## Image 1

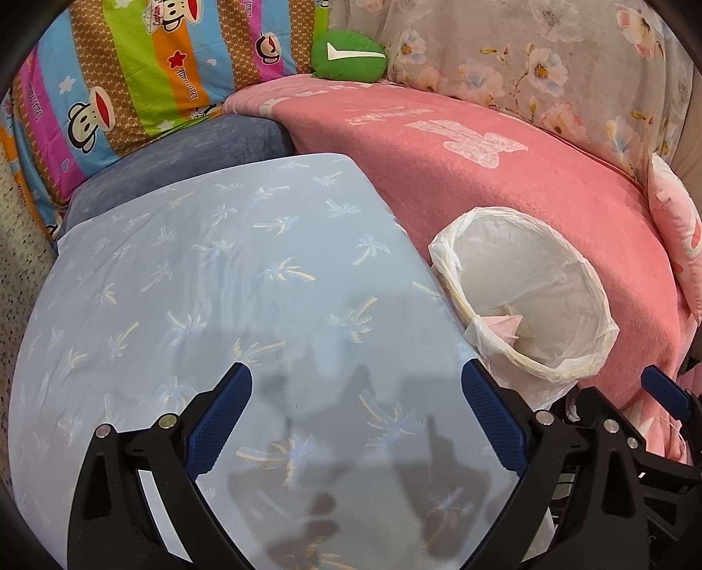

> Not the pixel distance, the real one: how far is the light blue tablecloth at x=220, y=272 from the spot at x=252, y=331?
8.8 cm
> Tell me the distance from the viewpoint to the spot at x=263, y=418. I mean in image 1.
17.2 cm
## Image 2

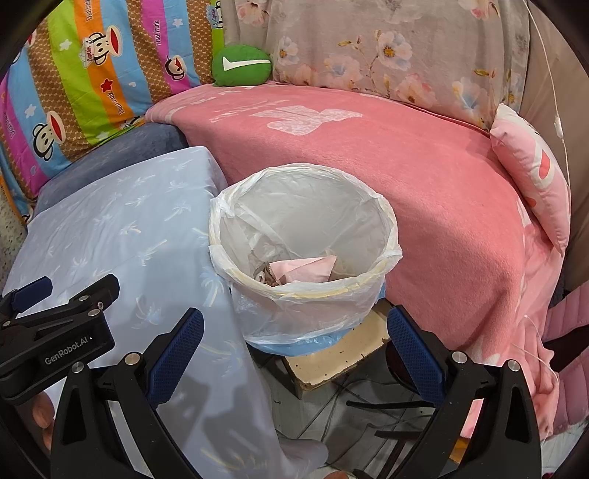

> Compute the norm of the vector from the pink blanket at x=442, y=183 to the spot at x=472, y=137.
45.3 cm
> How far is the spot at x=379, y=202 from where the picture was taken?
30.6 cm
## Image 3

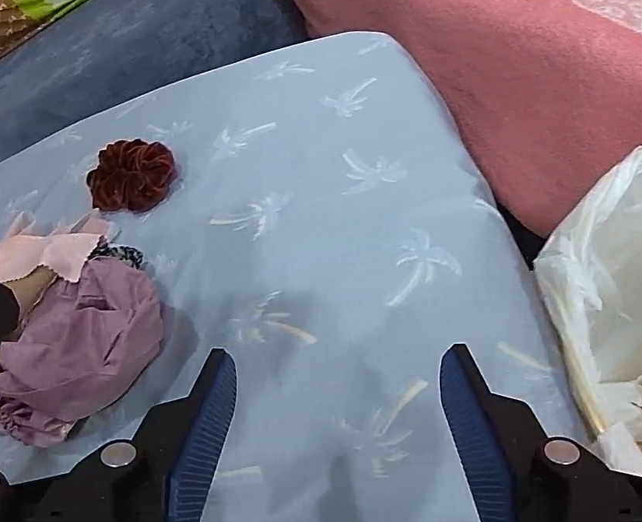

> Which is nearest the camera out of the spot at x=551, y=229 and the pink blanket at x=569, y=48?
the pink blanket at x=569, y=48
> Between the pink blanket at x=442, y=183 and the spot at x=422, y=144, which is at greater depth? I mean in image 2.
the spot at x=422, y=144
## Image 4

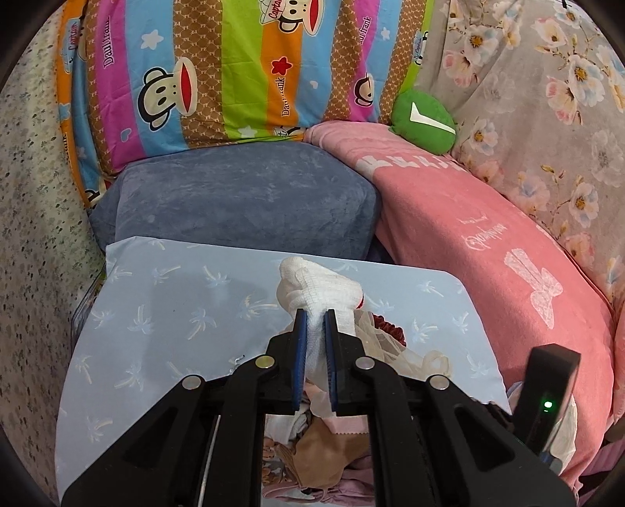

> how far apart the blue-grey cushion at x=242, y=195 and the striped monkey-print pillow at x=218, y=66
41.0 cm
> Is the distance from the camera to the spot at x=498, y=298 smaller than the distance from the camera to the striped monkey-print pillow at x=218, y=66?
yep
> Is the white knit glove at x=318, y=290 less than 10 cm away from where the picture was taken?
nope
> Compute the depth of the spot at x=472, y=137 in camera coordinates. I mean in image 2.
50.4 cm
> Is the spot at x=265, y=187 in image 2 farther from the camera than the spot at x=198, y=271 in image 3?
yep
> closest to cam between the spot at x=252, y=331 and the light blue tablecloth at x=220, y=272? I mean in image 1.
the spot at x=252, y=331
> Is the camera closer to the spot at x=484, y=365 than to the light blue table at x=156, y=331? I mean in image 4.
nope
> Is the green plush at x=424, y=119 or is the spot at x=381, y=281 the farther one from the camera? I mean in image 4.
the green plush at x=424, y=119
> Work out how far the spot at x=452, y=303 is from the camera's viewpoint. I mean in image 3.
24.8 cm
